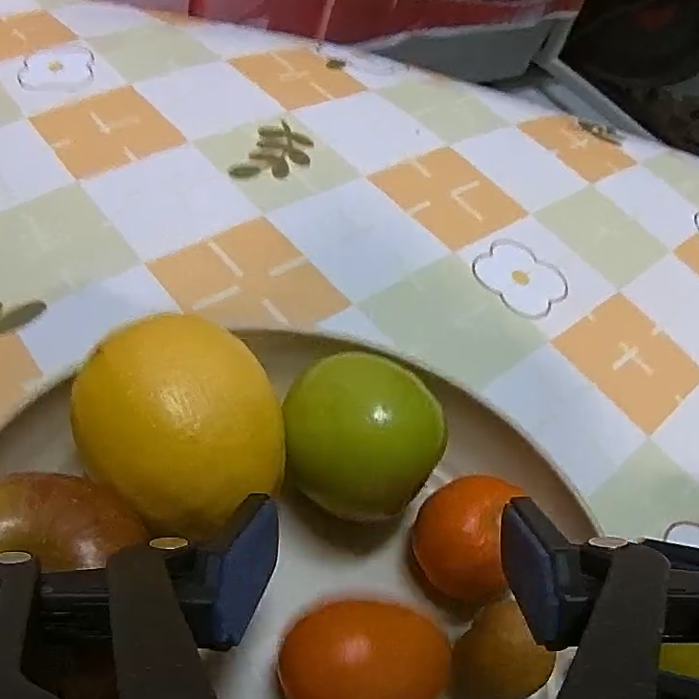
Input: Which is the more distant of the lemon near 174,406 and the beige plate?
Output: The beige plate.
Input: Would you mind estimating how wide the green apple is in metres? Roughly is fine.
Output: 0.04 metres.
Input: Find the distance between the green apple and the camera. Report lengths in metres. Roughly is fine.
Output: 0.19 metres.
